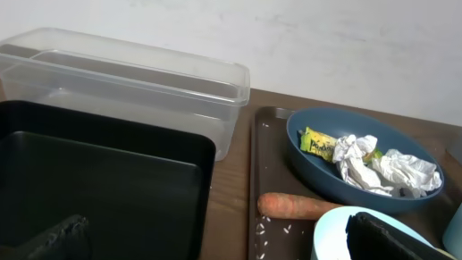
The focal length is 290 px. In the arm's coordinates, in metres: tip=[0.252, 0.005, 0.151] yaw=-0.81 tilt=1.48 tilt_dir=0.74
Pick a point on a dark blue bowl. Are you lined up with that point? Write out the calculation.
Dark blue bowl: pixel (339, 122)
Spot straight below the gripper: below the image
Error right in the image ≈ 0.226 m
Error up in the image ≈ 0.344 m
Image right, in the arm's axes = (cos(yaw), sin(yaw)) = (cos(-0.81), sin(-0.81)) = (0.689, -0.724)
Image up, in the arm's axes = (-sin(yaw), cos(yaw)) = (0.724, 0.689)
Move = error right · image right + error up · image up = 0.226 · (0.689, -0.724) + 0.344 · (0.724, 0.689) = (0.405, 0.073) m
Target = tip + move = (0.252, 0.005) + (0.405, 0.073) = (0.657, 0.078) m
Distance to move = √(0.405² + 0.073²) = 0.412 m
Lined up (within 0.02 m)? 0.412 ≥ 0.02, so no
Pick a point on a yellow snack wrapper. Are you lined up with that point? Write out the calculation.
Yellow snack wrapper: pixel (317, 143)
Spot straight below the gripper: below the image
Error right in the image ≈ 0.178 m
Error up in the image ≈ 0.292 m
Image right, in the arm's axes = (cos(yaw), sin(yaw)) = (cos(-0.81), sin(-0.81)) = (0.689, -0.724)
Image up, in the arm's axes = (-sin(yaw), cos(yaw)) = (0.724, 0.689)
Move = error right · image right + error up · image up = 0.178 · (0.689, -0.724) + 0.292 · (0.724, 0.689) = (0.334, 0.072) m
Target = tip + move = (0.252, 0.005) + (0.334, 0.072) = (0.586, 0.077) m
Distance to move = √(0.334² + 0.072²) = 0.342 m
Lined up (within 0.02 m)? 0.342 ≥ 0.02, so no
